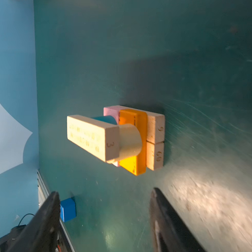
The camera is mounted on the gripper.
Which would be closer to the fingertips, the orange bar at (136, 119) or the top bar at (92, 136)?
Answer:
The top bar.
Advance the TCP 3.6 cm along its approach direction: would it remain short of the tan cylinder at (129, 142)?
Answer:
Yes.
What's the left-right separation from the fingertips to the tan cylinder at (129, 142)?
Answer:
2.7 cm right.
